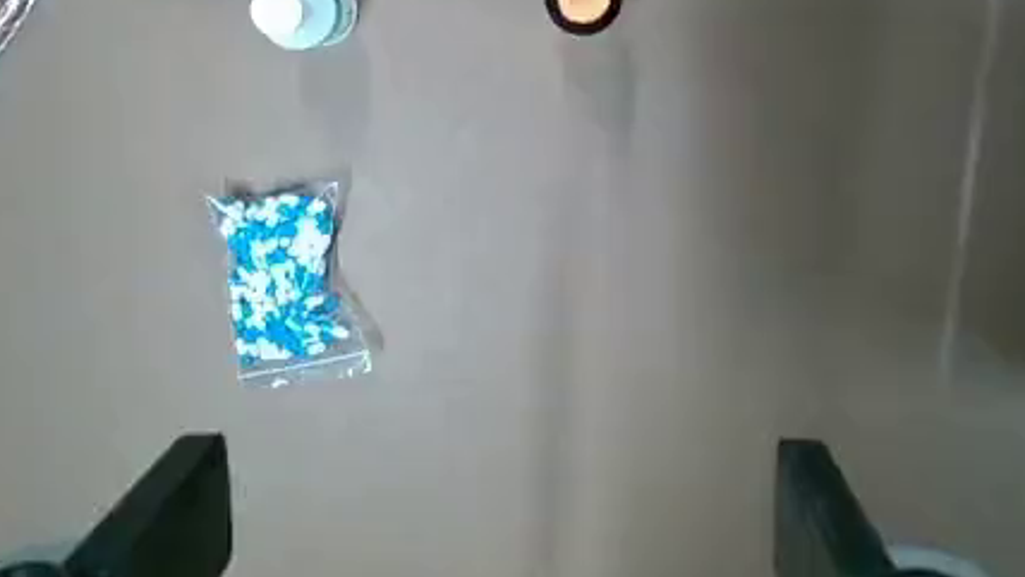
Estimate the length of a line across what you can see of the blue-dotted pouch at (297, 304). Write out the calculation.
Actual span: about 13.4 cm
Opposite edges: (278, 191), (311, 378)
Span in pixels = sqrt((311 - 278)^2 + (378 - 191)^2) = 190 px
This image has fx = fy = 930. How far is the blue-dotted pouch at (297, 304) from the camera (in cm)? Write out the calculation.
Distance = focal length * actual span / span in pixels = 930 * 13.4 / 190 = 65.6 cm
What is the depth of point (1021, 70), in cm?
60.4
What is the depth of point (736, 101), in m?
0.61
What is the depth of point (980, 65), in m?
0.60
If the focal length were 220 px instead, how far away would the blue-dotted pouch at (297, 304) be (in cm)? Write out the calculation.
Distance = focal length * actual span / span in pixels = 220 * 13.4 / 190 = 15.5 cm
